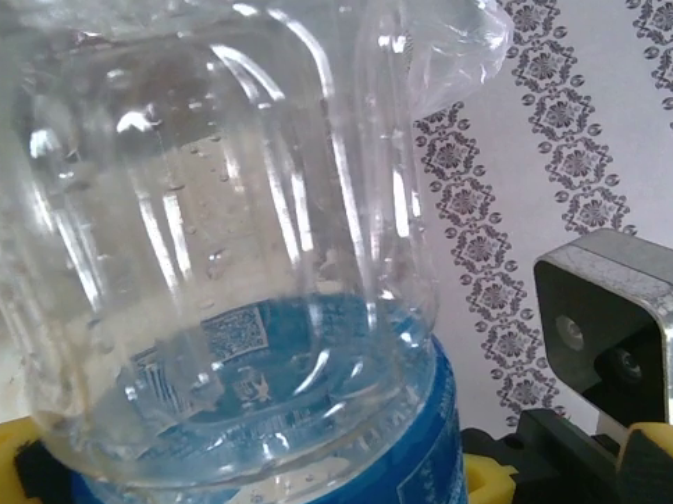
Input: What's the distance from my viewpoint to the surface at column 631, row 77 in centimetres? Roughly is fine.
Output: 59 centimetres
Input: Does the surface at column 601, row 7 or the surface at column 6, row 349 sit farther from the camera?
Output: The surface at column 601, row 7
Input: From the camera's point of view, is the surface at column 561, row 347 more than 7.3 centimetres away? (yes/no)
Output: Yes
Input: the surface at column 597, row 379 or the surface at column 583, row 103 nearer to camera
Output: The surface at column 597, row 379
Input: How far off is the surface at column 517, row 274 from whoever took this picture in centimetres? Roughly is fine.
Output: 64 centimetres
